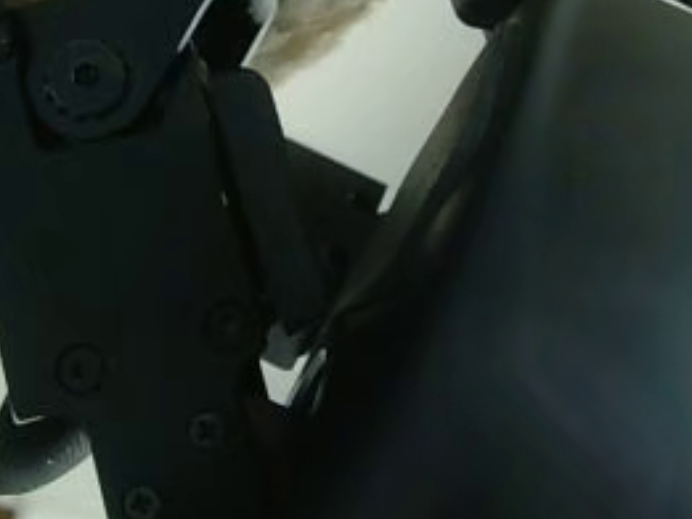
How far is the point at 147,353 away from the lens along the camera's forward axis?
0.08 meters

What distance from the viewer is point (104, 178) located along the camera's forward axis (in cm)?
7.8

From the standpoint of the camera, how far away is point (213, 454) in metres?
0.08

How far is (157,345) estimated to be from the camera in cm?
7.9

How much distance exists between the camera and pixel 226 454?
7.8cm

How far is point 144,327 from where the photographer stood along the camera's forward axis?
78 millimetres

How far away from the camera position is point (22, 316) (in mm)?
78

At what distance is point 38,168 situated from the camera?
0.08 m
